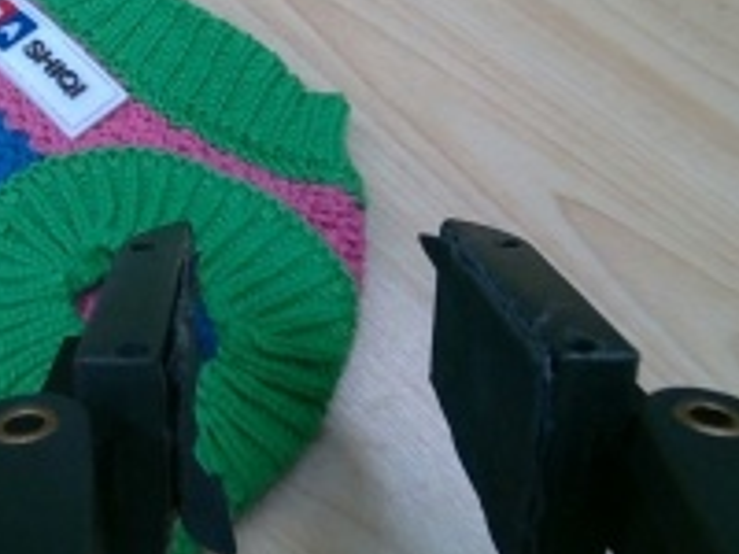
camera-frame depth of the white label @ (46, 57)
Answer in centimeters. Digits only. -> 14.4
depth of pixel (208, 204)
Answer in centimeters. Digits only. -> 13.9
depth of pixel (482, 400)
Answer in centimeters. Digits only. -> 8.8
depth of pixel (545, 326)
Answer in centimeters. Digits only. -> 7.7
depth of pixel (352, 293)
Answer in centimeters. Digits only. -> 14.2
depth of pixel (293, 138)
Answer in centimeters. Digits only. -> 15.0
